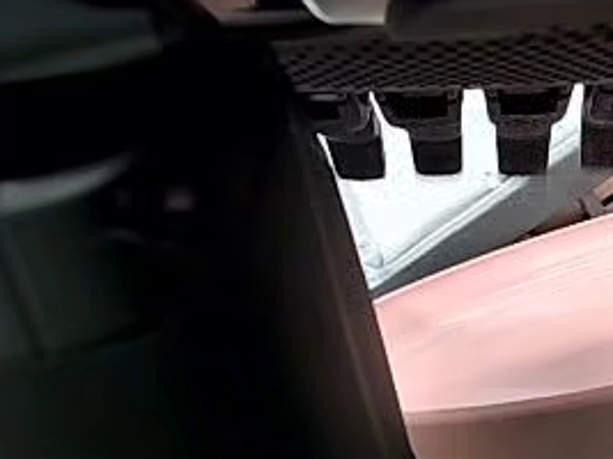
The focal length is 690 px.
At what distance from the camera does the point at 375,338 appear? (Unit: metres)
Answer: 0.072
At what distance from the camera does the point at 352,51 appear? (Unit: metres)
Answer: 0.077
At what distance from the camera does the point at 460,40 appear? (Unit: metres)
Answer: 0.069
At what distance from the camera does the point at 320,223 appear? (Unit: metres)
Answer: 0.062
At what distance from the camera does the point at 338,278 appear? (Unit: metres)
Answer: 0.065
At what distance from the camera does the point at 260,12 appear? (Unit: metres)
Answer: 0.064
